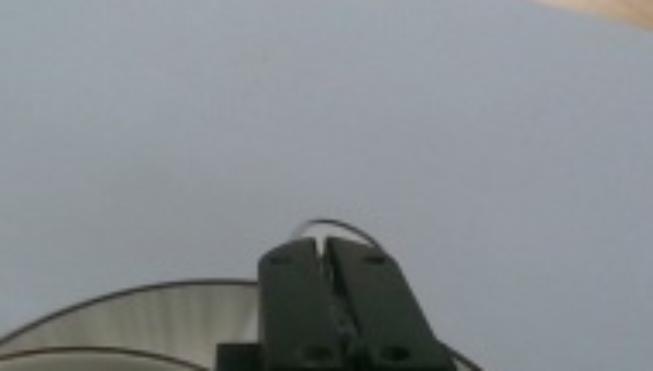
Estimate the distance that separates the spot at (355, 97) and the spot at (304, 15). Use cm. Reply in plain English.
Estimated: 5.1 centimeters.
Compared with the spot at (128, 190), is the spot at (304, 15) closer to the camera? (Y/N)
N
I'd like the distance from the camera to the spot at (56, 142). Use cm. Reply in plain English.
Around 25.5 centimeters.
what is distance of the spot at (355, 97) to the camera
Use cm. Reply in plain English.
It's about 28.9 centimeters away.
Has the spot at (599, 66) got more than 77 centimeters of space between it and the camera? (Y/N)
N
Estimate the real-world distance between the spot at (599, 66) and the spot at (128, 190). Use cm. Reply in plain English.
Close to 19.7 centimeters.
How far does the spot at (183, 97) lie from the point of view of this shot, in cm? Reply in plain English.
I'd say 27.7 centimeters.
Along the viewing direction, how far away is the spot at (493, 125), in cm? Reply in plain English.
29.0 centimeters.
